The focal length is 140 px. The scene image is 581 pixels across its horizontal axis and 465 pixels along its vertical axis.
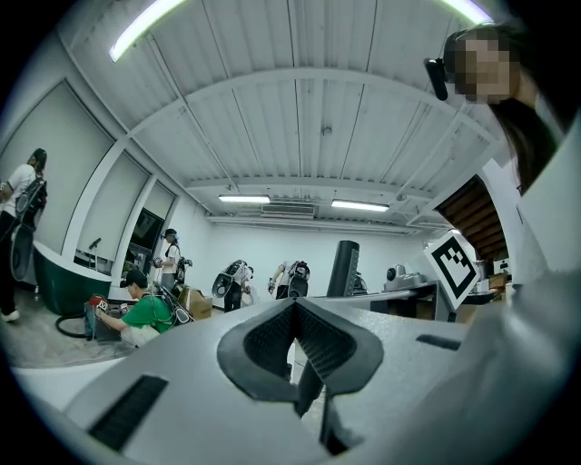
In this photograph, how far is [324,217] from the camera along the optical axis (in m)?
4.025

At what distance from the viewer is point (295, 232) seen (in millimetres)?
3983

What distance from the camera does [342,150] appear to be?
187.9cm

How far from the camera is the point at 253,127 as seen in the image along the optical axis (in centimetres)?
165.9

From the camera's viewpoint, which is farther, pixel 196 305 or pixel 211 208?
pixel 211 208

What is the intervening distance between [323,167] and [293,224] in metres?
1.783

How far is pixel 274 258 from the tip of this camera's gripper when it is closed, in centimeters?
375.6

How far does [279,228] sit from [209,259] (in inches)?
95.00

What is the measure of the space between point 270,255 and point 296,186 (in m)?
2.120

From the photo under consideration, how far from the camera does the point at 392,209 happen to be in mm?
2990

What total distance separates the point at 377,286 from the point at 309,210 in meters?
2.763

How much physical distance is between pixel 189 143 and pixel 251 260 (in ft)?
10.295

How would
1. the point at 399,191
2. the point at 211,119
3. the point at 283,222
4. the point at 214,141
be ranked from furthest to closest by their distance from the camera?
the point at 283,222
the point at 399,191
the point at 214,141
the point at 211,119

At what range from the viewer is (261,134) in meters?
1.770

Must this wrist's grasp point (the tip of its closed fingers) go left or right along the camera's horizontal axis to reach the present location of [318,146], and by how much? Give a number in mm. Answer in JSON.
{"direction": "right", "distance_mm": 387}

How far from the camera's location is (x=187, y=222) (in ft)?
10.461

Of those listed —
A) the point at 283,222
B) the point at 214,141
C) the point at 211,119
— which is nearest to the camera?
the point at 211,119

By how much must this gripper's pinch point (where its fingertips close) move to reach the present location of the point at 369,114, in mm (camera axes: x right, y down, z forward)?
(965, -1504, 1168)

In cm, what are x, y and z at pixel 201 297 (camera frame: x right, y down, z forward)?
(-178.9, 131.9, 225.2)

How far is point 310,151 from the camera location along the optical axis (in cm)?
198.8

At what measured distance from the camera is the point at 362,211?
11.164 feet

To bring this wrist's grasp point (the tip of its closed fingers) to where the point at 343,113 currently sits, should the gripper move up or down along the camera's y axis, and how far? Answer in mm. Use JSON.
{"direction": "up", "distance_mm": 1512}

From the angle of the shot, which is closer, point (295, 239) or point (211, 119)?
point (211, 119)

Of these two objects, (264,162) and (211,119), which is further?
(264,162)

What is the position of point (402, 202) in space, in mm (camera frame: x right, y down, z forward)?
(2610, -650, 2708)

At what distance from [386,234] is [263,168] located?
12.654 feet

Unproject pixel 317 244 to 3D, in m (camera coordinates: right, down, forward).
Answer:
(0.704, 0.404, 3.805)
